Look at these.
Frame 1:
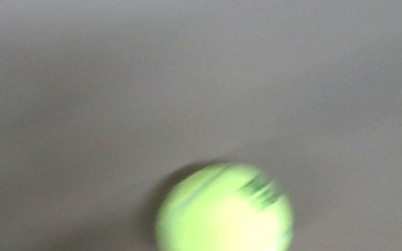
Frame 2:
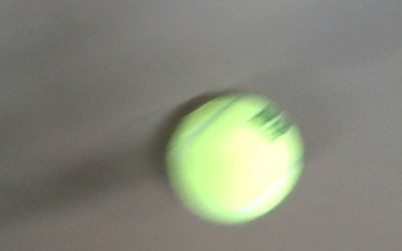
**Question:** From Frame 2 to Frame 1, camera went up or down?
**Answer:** Up

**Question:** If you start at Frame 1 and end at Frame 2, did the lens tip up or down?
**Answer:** Down

